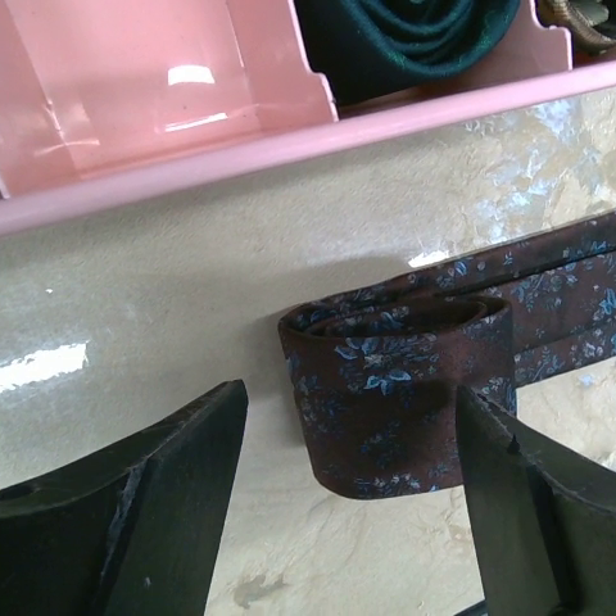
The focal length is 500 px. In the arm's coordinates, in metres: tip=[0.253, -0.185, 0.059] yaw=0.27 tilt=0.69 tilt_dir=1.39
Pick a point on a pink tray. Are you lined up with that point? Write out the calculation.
Pink tray: pixel (109, 112)
Spot straight below the gripper: (341, 386)
Gap right in the image ≈ -0.062 m
Gap up in the image ≈ 0.081 m
Image right, in the arm's axes = (cos(yaw), sin(yaw)) = (cos(0.27), sin(0.27)) = (0.964, 0.267)
Image up, in the arm's axes = (-sin(yaw), cos(yaw)) = (-0.267, 0.964)
Move = gap right · image right + gap up · image up = -0.062 · (0.964, 0.267) + 0.081 · (-0.267, 0.964) = (-0.081, 0.062) m
Goal = tip + move = (0.253, -0.185) + (-0.081, 0.062) = (0.172, -0.123) m
Length of the move = √((-0.081)² + 0.062²) = 0.102 m
Lined up (within 0.02 m)? 0.102 ≥ 0.02, so no
